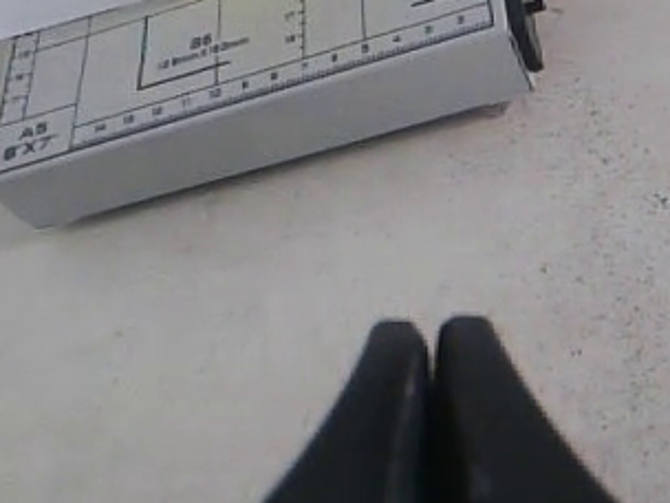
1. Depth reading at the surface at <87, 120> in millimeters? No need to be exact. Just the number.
356
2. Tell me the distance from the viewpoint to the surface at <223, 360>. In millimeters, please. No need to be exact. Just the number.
337
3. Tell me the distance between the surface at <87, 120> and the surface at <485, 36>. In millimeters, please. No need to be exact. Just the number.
134
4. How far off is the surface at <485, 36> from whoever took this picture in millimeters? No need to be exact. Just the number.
307
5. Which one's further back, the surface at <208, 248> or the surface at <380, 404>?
surface at <208, 248>
